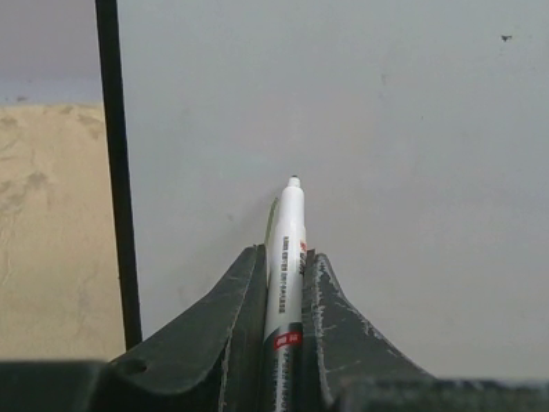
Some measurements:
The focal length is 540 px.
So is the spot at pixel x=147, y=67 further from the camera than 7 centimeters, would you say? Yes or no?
yes

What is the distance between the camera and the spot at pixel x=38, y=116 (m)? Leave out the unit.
0.507

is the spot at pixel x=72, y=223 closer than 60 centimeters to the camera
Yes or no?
yes

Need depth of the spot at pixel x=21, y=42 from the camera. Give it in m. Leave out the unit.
0.507

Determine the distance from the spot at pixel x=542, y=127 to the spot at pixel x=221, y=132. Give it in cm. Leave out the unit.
14.6

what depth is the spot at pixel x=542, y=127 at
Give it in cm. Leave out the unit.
23.0

